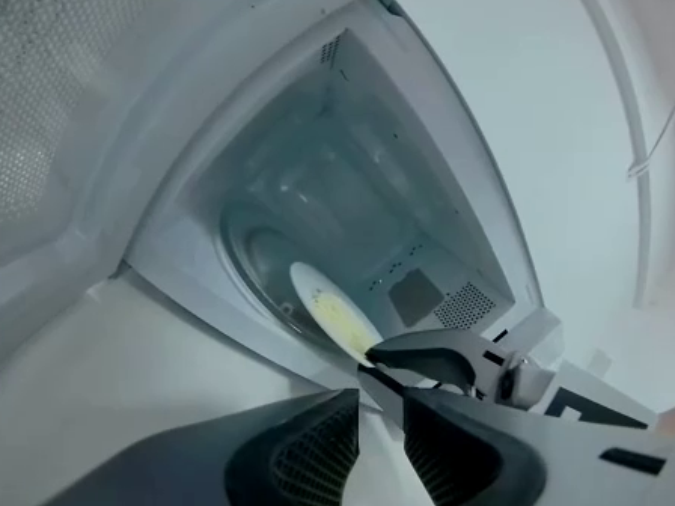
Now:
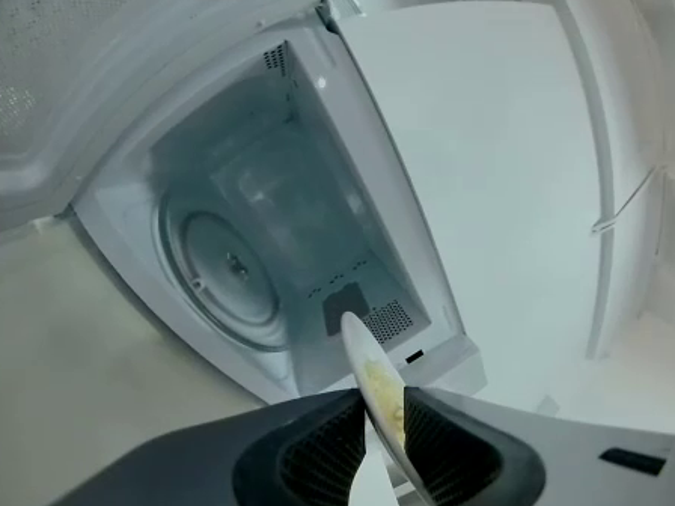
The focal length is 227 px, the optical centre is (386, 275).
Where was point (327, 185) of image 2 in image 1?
[369, 174]
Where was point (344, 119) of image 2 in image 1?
[425, 108]
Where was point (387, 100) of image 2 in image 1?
[464, 80]
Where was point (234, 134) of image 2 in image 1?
[263, 141]
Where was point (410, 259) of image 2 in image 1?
[499, 243]
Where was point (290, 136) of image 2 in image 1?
[320, 130]
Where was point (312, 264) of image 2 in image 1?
[367, 256]
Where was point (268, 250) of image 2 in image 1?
[322, 251]
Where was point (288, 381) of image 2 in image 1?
hidden
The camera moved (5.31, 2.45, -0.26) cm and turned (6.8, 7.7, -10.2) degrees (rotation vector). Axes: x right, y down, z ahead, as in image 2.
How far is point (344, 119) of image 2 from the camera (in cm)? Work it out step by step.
Match in image 1: (425, 108)
Lens distortion: too large to triangulate
Depth ≈ 13.9 cm
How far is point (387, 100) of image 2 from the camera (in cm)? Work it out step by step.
Match in image 1: (464, 80)
Lens distortion: too large to triangulate
Depth ≈ 14.1 cm
